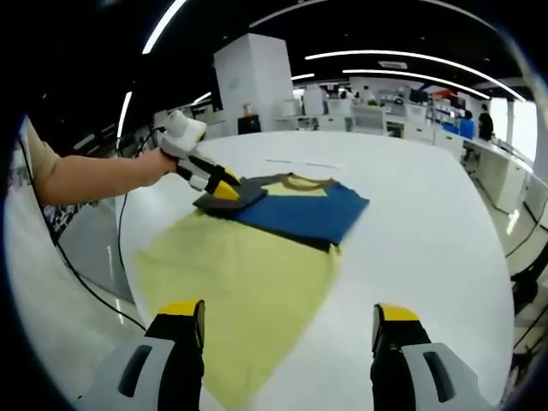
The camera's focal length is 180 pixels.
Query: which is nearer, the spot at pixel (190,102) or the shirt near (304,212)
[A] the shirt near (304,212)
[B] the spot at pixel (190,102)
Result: A
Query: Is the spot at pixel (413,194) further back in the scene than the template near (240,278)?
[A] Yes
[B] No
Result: A
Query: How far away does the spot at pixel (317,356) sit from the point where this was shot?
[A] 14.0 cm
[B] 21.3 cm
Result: A
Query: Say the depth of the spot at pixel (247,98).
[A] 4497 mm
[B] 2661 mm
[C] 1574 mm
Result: B
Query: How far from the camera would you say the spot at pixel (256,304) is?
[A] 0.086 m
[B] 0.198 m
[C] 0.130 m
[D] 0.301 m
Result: B
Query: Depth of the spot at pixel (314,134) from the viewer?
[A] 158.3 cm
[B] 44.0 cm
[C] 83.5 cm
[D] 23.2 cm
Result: C
